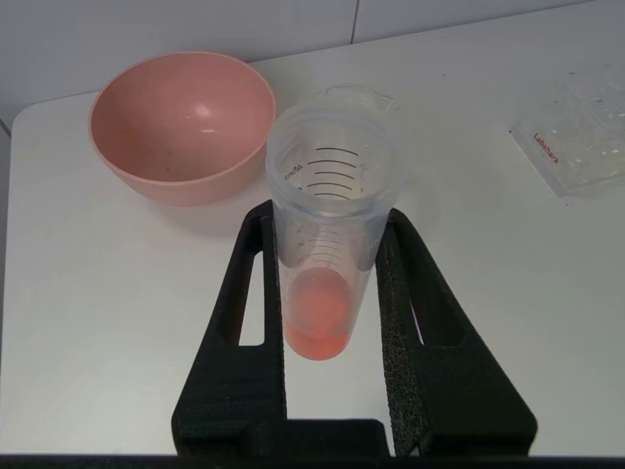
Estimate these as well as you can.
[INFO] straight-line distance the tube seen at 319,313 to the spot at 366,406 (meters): 0.20
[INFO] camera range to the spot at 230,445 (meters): 0.07
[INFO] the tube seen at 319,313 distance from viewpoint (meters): 0.13
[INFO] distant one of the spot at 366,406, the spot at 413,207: spot at 413,207
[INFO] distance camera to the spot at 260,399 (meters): 0.07
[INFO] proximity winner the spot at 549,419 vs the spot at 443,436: spot at 443,436
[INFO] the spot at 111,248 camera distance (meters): 0.35
